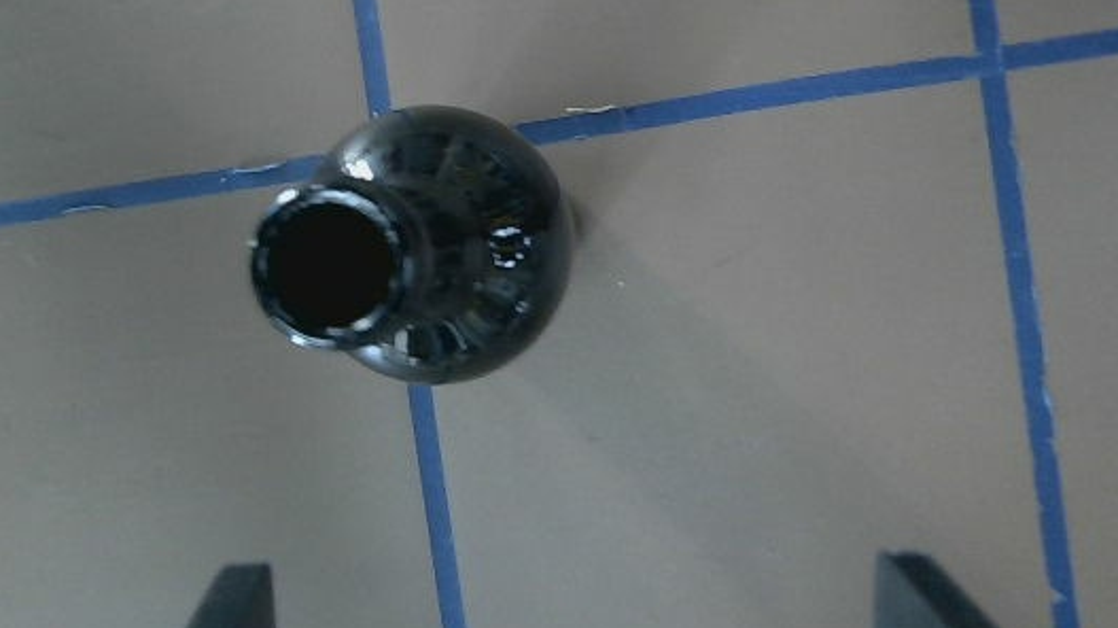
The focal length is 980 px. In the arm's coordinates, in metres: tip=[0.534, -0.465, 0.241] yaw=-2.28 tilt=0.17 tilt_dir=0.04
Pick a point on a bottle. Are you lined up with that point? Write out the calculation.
Bottle: pixel (416, 259)
Going straight down, the gripper lands at: (596, 376)
Error right in the image ≈ -0.023 m
Error up in the image ≈ 0.053 m
Image right, in the arm's axes = (cos(yaw), sin(yaw)) = (cos(-2.28), sin(-2.28)) = (-0.651, -0.759)
Image up, in the arm's axes = (-sin(yaw), cos(yaw)) = (0.759, -0.651)
Move = error right × image right + error up × image up = -0.023 × (-0.651, -0.759) + 0.053 × (0.759, -0.651) = (0.055, -0.017) m
New position = tip + move = (0.534, -0.465) + (0.055, -0.017) = (0.589, -0.482) m
Length of the move = √(0.055² + (-0.017)²) = 0.058 m
Lined up (within 0.02 m)? 0.058 ≥ 0.02, so no
